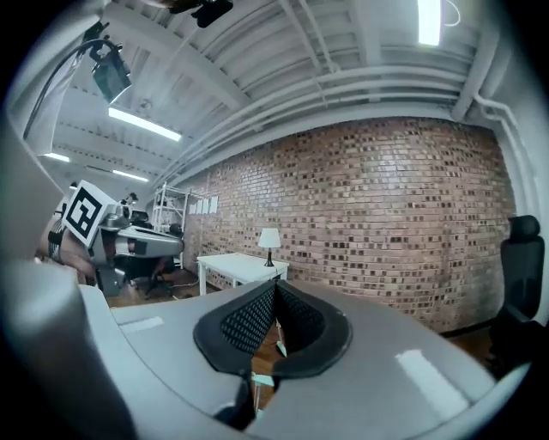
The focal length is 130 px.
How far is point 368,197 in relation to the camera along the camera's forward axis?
104.6 centimetres

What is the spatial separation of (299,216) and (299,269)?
569 millimetres

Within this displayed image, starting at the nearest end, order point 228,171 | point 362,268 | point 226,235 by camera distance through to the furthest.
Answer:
point 362,268 < point 226,235 < point 228,171

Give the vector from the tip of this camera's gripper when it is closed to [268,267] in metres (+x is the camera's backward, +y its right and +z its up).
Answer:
(-1.053, -0.062, -0.398)

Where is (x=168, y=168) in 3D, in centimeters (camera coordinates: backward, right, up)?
(-278.6, -290.4, 139.0)

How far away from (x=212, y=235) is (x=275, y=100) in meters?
2.325

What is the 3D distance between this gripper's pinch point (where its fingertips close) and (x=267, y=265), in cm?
116.0

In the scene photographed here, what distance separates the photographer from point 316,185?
1.320 metres

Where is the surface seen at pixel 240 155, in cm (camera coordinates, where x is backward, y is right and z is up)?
(-201.9, -59.0, 108.4)

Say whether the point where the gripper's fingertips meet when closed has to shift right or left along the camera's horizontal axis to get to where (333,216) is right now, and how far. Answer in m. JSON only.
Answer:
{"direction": "right", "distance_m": 0.571}

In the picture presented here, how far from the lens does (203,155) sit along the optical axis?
2.475 meters

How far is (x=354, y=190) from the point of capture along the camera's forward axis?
1116mm

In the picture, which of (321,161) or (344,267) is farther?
(321,161)

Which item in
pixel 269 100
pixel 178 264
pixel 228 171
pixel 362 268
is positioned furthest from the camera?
pixel 178 264

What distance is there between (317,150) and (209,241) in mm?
2205

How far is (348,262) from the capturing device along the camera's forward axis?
1.075 meters

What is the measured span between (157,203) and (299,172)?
373.3 centimetres

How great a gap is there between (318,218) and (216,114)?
2.369 m

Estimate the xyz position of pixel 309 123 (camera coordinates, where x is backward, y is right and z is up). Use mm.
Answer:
(-1416, 435, 1235)

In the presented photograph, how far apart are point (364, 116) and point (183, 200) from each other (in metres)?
4.071

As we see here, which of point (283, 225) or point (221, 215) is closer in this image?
point (283, 225)

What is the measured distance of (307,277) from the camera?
1.251m

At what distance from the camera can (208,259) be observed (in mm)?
1277

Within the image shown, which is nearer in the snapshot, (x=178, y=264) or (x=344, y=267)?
(x=344, y=267)

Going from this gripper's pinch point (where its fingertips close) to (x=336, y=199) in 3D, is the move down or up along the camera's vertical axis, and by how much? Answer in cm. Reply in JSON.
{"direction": "up", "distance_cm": 24.4}

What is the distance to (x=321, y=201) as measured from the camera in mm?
1276

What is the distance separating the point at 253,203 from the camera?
1.731m
